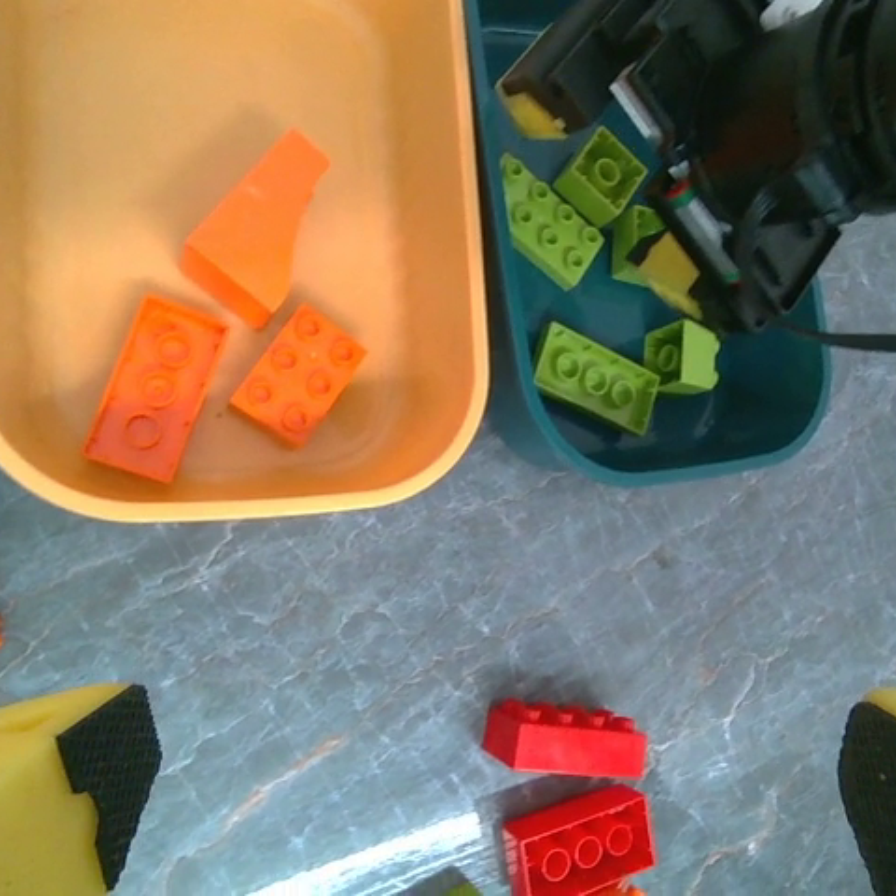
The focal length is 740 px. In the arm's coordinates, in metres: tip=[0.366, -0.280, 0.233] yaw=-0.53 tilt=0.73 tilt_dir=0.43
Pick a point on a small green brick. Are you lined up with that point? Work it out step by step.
Small green brick: at (583, 374)
Going straight down, the gripper lands at: (252, 606)
Gap right in the picture ≈ 0.144 m
Gap up in the picture ≈ 0.102 m
Picture right, in the arm's axes = (cos(yaw), sin(yaw)) = (cos(-0.53), sin(-0.53)) = (0.863, -0.506)
Picture up, in the arm's axes = (-sin(yaw), cos(yaw)) = (0.506, 0.863)
Move = gap right × picture right + gap up × picture up = 0.144 × (0.863, -0.506) + 0.102 × (0.506, 0.863) = (0.176, 0.015) m
New position = tip + move = (0.366, -0.280) + (0.176, 0.015) = (0.542, -0.265) m
Distance to move = √(0.176² + 0.015²) = 0.177 m
Lined up (within 0.02 m)? 0.177 ≥ 0.02, so no
